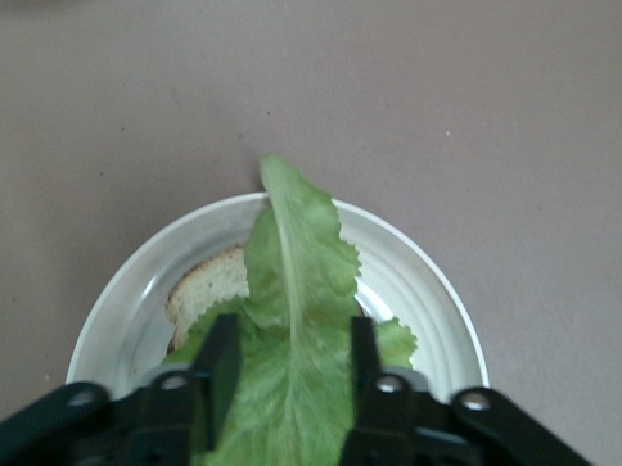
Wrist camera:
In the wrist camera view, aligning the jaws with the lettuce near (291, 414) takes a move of 0.3 centimetres left and 2.8 centimetres down.
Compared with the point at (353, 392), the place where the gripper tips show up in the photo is higher.
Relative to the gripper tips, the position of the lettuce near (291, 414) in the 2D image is lower.
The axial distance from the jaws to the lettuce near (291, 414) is 0.5 centimetres.
